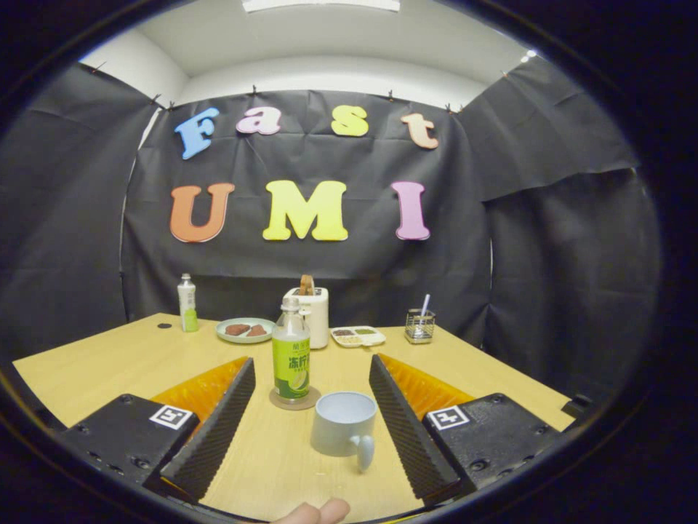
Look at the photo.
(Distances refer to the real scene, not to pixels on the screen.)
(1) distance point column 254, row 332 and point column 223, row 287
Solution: Approx. 302 mm.
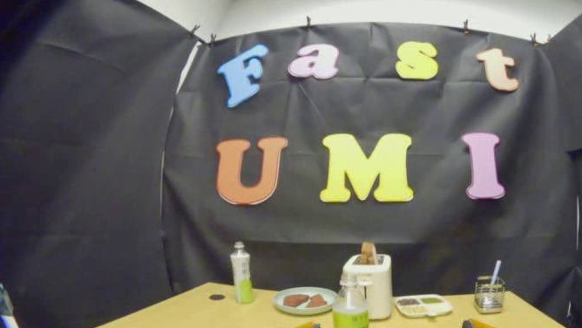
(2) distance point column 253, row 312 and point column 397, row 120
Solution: Approx. 941 mm.
